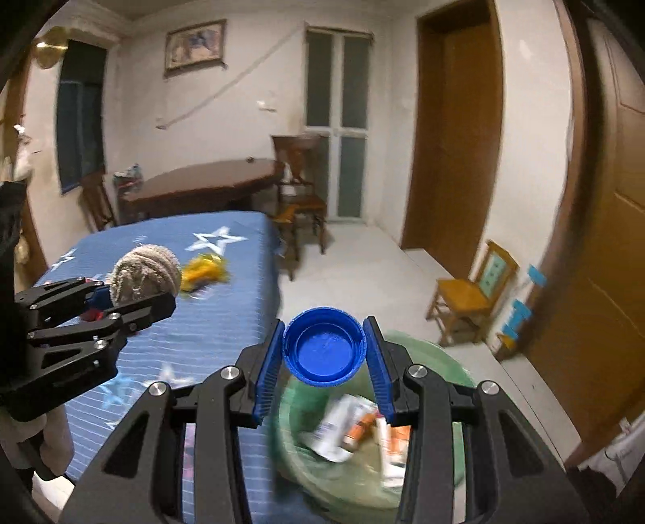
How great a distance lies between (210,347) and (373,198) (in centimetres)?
242.9

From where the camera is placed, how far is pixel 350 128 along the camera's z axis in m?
2.136

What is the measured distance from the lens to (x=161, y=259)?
13.8 centimetres

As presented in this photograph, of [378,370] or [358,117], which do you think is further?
[358,117]

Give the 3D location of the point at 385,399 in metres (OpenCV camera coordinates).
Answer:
(0.020, 0.044, 0.072)

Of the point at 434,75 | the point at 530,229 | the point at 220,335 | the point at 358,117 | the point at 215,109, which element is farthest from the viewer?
the point at 358,117

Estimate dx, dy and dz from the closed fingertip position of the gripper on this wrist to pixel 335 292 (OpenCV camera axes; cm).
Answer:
(6.4, 13.0, 146.7)

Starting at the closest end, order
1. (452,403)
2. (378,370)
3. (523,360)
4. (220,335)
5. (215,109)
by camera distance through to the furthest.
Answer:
(452,403), (378,370), (220,335), (523,360), (215,109)

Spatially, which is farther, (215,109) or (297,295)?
(215,109)

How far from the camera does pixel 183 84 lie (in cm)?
151.1

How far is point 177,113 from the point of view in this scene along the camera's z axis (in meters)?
1.650

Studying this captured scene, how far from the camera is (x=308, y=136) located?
1969 mm

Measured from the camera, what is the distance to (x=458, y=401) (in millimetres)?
64

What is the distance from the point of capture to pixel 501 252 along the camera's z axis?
1.002 metres

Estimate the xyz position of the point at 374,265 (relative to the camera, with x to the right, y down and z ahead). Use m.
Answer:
(0.381, -0.010, 1.913)

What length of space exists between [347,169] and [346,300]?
1449mm

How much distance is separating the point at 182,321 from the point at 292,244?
4.982 ft

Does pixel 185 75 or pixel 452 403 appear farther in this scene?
pixel 185 75

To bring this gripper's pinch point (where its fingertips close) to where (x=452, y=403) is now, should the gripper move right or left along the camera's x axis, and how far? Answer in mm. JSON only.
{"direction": "right", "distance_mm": 40}

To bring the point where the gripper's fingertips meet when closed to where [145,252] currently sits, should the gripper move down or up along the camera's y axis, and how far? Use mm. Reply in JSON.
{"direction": "up", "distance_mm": 46}

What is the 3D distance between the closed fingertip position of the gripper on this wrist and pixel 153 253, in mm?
123

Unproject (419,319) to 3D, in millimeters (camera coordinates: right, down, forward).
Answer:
(556, 313, 1372)

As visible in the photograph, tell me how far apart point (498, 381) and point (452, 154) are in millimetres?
1543

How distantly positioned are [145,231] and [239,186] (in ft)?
1.910

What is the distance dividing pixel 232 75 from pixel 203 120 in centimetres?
49.4

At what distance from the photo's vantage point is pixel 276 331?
10.8 centimetres

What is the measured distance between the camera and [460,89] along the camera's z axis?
48.91 inches
